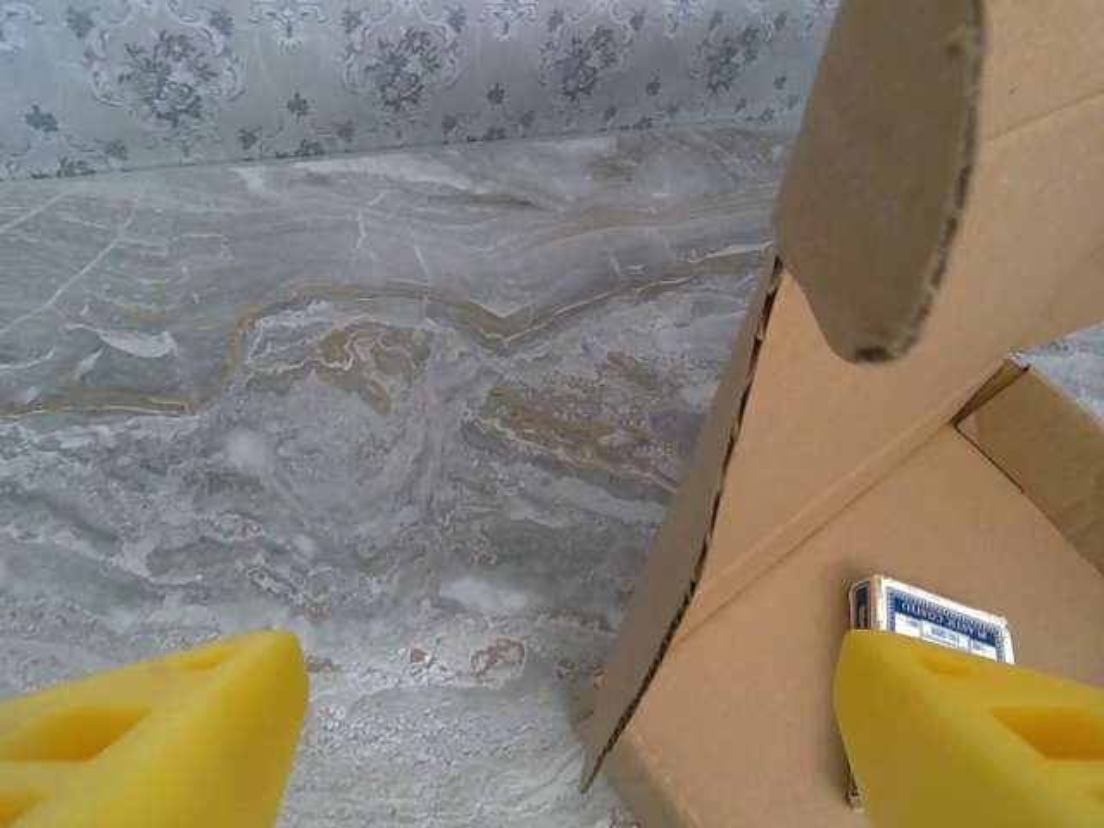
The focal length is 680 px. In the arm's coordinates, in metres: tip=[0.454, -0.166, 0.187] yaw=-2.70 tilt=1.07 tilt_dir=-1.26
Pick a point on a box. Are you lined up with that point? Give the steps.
Box: pixel (887, 604)
Going straight down, the gripper lands at: (453, 793)
Offset right in the image: about 0.172 m
Offset up in the image: about 0.071 m
Image right, in the arm's axes = (cos(yaw), sin(yaw)) = (cos(-2.70), sin(-2.70)) = (-0.904, -0.427)
Image up, in the arm's axes = (-sin(yaw), cos(yaw)) = (0.427, -0.904)
Move = offset right * image right + offset up * image up = 0.172 * (-0.904, -0.427) + 0.071 * (0.427, -0.904) = (-0.125, -0.138) m
Goal = tip + move = (0.454, -0.166) + (-0.125, -0.138) = (0.329, -0.304) m
Distance to move = sqrt((-0.125)^2 + (-0.138)^2) = 0.186 m
Lined up (within 0.02 m)? 0.186 >= 0.02, so no
